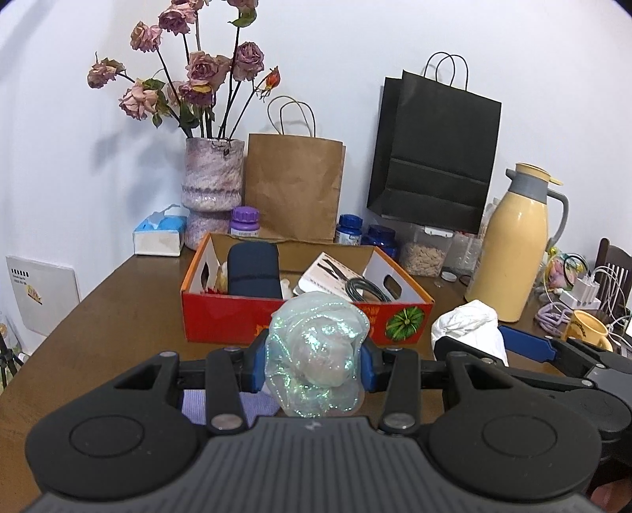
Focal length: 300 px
is the flower vase located at x=211, y=189 closer than 100 centimeters to the camera
Reply YES or NO. Answer: YES.
Check: the black bag located at x=435, y=157 nearer than 30 centimeters to camera? Reply YES or NO. Answer: NO.
What is the depth value of the yellow jug located at x=513, y=244? Answer in a sentence. Answer: Seen from the camera, the yellow jug located at x=513, y=244 lies at a depth of 46.1 centimeters.
Estimate depth: the surface at x=329, y=165. Answer in a sentence. Answer: From where the picture was taken, the surface at x=329, y=165 is about 59.4 centimeters away.
Which one is more distant from the lens: the brown bag located at x=294, y=186 or the brown table located at x=118, y=316? Answer in a sentence. Answer: For the brown bag located at x=294, y=186 versus the brown table located at x=118, y=316, the deeper object is the brown bag.
whats closer to the camera the surface at x=362, y=87 or the surface at x=230, y=330
Answer in a sentence. Answer: Of the surface at x=362, y=87 and the surface at x=230, y=330, the lower depth value goes to the surface at x=230, y=330.
How far is the brown table located at x=118, y=316 away from the flower vase located at x=211, y=189? Answer in a sentence. Answer: A string stretched from the brown table located at x=118, y=316 to the flower vase located at x=211, y=189 would measure 29.9 centimeters.
